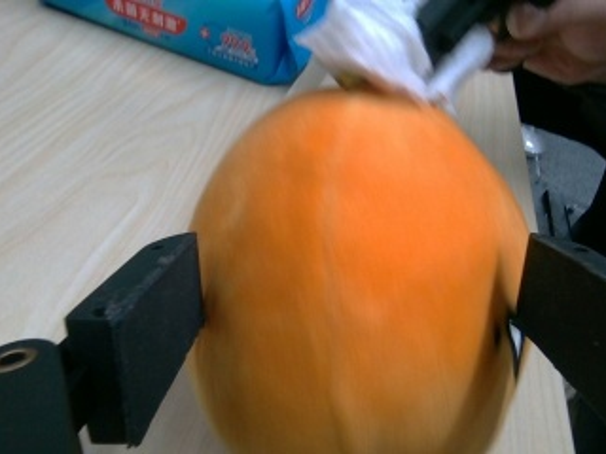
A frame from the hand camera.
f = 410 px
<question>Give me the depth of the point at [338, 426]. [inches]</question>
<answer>3.6</answer>
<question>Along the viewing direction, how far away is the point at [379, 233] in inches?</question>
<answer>3.7</answer>
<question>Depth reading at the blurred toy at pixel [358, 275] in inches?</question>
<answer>3.2</answer>
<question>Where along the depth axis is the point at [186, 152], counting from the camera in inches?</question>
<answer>9.6</answer>
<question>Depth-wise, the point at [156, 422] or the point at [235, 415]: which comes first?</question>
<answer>point at [235, 415]</answer>
